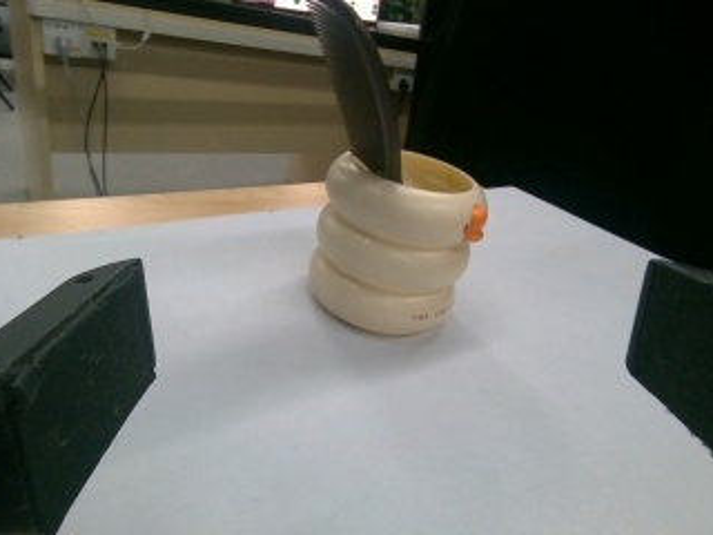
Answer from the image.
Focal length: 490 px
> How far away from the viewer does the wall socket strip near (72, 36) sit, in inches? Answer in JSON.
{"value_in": 49.6}
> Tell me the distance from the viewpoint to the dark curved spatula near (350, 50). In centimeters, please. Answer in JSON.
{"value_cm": 22.1}
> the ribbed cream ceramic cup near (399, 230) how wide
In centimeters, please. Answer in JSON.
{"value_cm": 9.7}
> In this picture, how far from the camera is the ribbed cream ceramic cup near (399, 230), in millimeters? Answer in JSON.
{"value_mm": 275}
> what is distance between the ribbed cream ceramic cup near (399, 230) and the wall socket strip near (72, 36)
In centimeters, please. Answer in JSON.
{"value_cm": 135.9}
